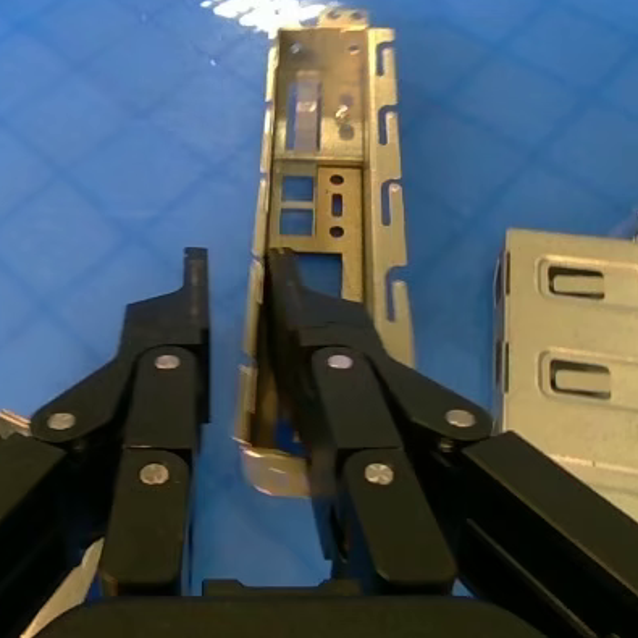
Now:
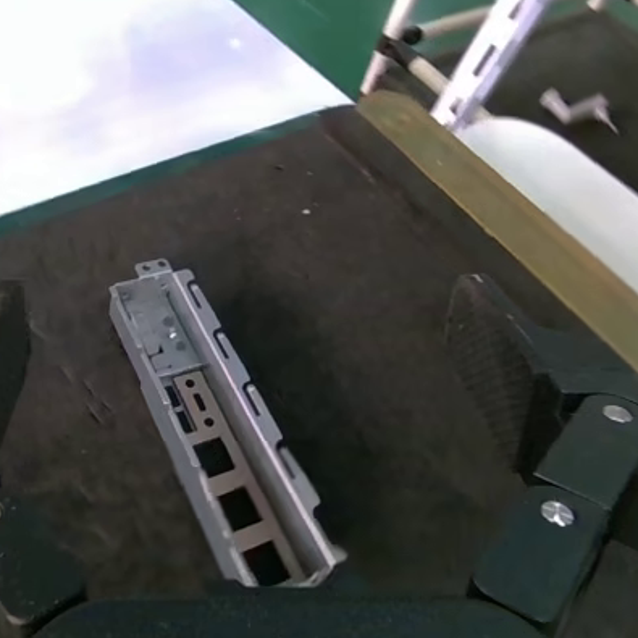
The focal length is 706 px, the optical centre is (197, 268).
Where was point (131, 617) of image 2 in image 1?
on the gripper
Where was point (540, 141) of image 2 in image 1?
out of view
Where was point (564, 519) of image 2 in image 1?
on the gripper
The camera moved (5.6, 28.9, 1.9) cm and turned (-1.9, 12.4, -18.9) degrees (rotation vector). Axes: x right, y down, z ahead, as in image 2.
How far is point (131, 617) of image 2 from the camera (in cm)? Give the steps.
In image 1: it moves with the camera, so can't triangulate
Depth ≈ 6.9 cm
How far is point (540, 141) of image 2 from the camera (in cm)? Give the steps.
In image 1: out of view, so can't triangulate
Depth ≈ 48.8 cm
